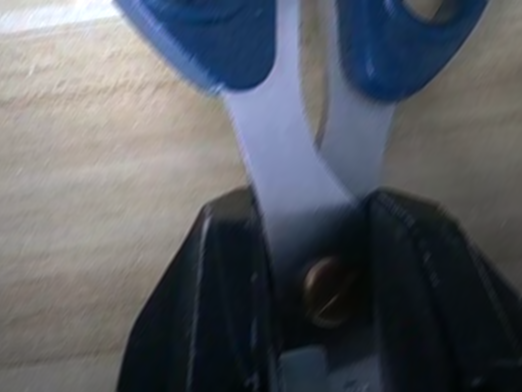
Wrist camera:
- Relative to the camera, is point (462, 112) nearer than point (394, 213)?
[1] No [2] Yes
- 1
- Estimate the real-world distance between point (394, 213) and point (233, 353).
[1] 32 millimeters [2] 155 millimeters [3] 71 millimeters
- 1
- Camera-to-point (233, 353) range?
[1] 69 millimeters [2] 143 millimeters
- 1
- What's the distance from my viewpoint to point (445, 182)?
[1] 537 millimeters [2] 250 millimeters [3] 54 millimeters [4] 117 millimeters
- 4
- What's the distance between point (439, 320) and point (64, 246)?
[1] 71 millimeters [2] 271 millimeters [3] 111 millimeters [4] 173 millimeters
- 1
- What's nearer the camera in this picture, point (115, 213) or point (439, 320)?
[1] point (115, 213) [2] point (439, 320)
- 2
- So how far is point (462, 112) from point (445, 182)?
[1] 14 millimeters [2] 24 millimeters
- 1
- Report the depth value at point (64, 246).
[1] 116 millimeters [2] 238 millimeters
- 1
